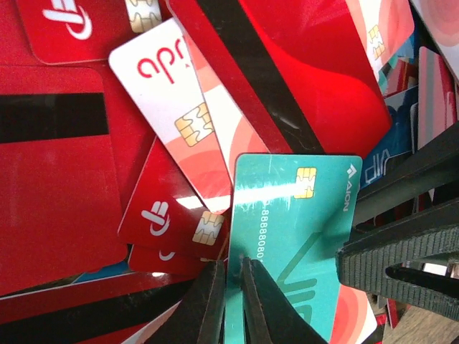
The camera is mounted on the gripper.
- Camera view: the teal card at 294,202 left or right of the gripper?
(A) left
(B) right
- (B) right
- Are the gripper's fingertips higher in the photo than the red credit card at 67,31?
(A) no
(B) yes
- (A) no
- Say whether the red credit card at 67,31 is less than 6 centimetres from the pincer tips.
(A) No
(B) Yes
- (A) No
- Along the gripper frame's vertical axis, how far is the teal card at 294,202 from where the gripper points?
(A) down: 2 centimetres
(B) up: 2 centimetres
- (B) up: 2 centimetres
